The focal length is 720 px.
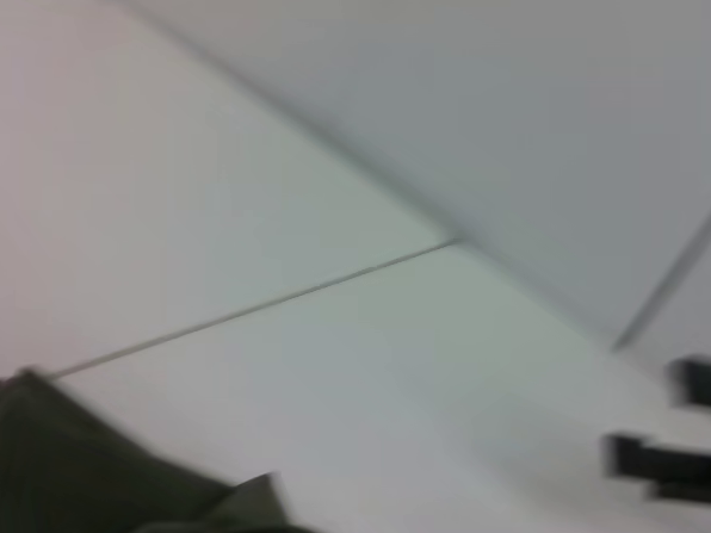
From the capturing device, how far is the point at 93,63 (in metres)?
0.732

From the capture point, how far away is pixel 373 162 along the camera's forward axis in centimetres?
75.2

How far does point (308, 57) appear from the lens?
771 millimetres

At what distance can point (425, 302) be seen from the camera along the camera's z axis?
59.3 cm

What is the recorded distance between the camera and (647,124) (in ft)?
1.980

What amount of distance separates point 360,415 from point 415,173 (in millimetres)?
349

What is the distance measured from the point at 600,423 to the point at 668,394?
0.113m

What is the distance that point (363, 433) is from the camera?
422mm

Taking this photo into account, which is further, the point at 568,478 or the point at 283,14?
the point at 283,14

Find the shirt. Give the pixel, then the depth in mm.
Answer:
(119,506), 304 mm

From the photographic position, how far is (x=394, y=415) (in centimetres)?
44.9

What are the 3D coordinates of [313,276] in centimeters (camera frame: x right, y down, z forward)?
(-3.2, 0.7, 55.4)

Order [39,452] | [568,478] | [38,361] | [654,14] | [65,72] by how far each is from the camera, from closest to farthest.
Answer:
[39,452], [38,361], [568,478], [654,14], [65,72]

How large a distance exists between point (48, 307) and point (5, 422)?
0.100 m

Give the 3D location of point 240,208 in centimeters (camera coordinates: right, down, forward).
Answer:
(-9.5, -4.8, 59.8)

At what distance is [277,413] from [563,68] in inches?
15.96

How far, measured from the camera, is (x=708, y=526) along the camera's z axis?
49.3 cm

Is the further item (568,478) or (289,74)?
(289,74)
